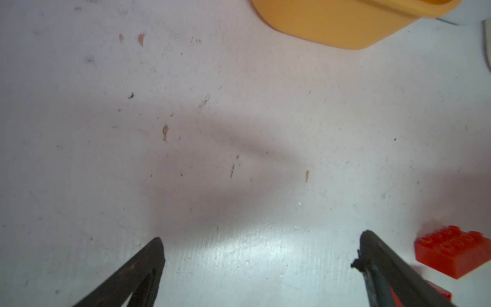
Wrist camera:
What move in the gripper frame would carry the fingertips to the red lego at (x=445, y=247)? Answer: 198 mm to the right, then 68 mm down, then 48 mm forward
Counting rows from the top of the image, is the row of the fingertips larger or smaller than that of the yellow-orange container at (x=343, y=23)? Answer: Larger
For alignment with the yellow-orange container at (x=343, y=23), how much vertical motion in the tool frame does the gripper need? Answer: 109 mm up
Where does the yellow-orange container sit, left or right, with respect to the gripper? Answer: Right
